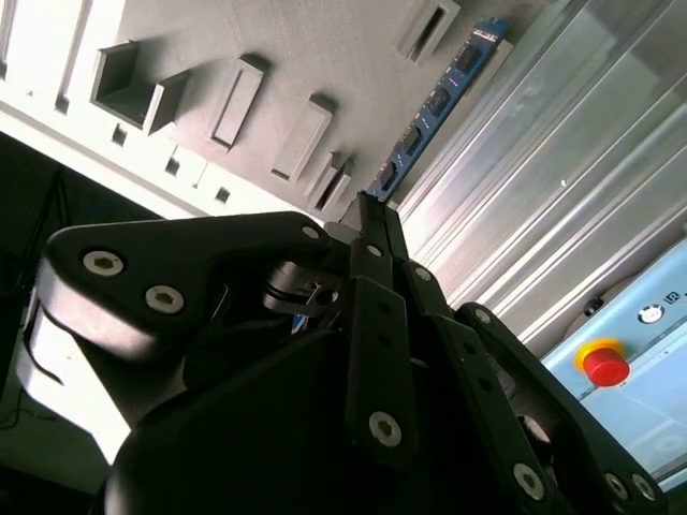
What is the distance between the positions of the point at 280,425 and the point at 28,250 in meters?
1.44

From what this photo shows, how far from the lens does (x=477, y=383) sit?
8.6cm

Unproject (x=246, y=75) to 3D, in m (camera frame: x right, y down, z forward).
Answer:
(-0.057, -0.106, 0.252)

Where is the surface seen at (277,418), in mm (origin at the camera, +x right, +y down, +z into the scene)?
(-10, 26, 68)

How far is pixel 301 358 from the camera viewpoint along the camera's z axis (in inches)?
3.19

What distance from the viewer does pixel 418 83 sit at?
0.26 m

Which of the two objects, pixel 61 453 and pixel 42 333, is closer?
pixel 42 333

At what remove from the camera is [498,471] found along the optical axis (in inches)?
2.68

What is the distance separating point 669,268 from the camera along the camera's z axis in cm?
28.8

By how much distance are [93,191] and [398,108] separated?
1.16 meters

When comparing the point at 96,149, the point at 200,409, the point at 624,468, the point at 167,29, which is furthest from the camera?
the point at 96,149

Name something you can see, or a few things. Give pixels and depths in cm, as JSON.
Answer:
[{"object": "grey tray", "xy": [354, 75], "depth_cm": 25.9}, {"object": "memory stick", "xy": [435, 102], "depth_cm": 16.7}]

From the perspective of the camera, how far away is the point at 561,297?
0.35m

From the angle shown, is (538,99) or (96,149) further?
(96,149)

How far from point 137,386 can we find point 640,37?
312 millimetres

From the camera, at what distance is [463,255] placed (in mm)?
330

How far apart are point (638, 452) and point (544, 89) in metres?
0.35

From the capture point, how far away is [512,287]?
0.34 metres
